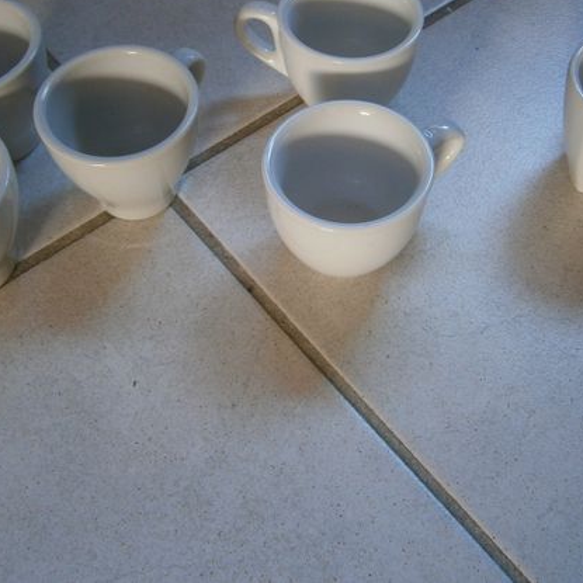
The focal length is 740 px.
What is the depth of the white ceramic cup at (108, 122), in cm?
32.5
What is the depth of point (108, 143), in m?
0.295
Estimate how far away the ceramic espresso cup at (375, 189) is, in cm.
30.5
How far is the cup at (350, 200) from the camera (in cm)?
30.5
